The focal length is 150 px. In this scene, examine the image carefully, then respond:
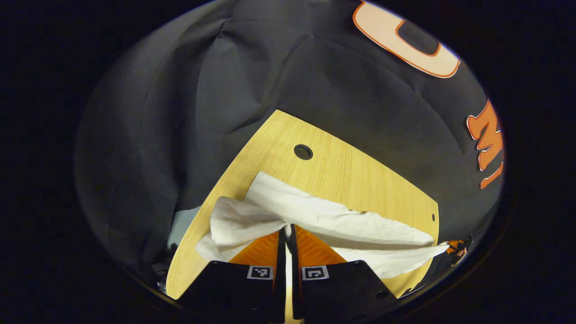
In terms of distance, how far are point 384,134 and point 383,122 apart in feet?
0.192

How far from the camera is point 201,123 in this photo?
0.351m

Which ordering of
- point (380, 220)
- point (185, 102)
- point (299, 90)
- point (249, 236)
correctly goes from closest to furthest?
point (249, 236) < point (185, 102) < point (380, 220) < point (299, 90)

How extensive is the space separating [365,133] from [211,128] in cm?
50.1

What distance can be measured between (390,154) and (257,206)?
513mm

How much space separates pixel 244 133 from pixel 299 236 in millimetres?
417

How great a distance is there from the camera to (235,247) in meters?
0.121

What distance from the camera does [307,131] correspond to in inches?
19.29

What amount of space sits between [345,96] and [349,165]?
0.254 meters

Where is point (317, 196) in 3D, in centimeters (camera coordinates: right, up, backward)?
(7.5, -8.7, -34.0)

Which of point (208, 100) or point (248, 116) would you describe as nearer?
point (208, 100)

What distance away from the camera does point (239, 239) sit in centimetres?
12.5

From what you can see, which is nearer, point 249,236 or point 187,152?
point 249,236

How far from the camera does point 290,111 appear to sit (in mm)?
500

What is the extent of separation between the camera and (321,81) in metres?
0.346

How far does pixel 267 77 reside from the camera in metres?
0.318

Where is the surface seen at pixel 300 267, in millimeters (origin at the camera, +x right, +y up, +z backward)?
(8, -68, -64)

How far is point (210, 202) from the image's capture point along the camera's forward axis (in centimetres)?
25.5

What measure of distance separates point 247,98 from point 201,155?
0.277 m

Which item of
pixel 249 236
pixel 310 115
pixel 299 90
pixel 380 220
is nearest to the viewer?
pixel 249 236

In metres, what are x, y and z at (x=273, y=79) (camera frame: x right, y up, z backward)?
(-0.039, 0.276, -0.339)

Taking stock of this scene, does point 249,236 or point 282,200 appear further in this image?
point 282,200

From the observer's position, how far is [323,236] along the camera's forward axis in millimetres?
273
